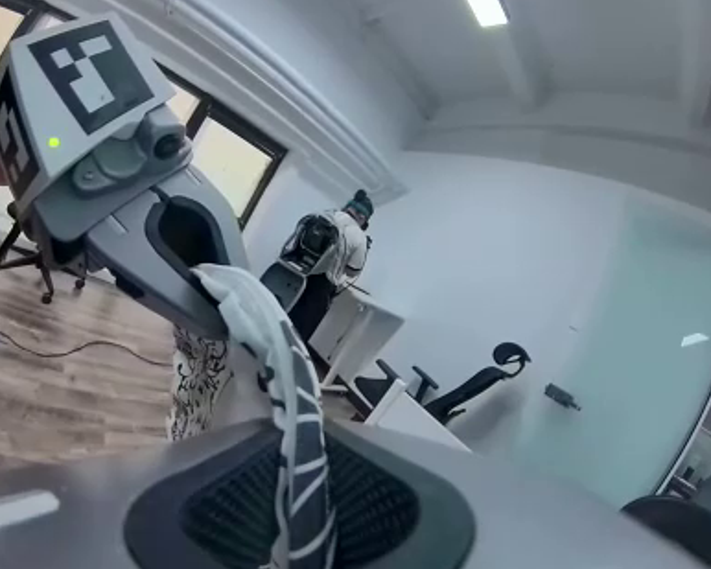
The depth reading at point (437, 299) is 7.4 feet.
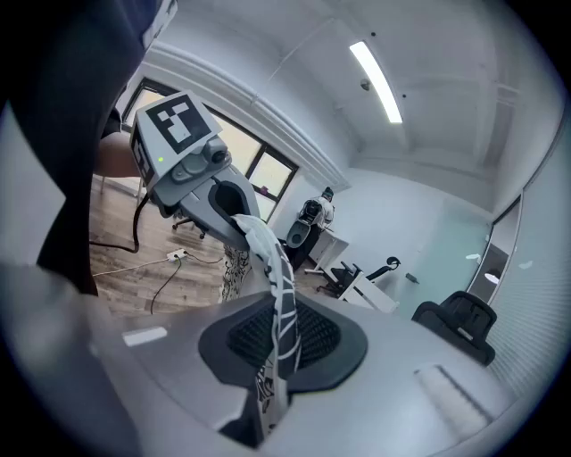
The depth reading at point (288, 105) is 6.2 feet.
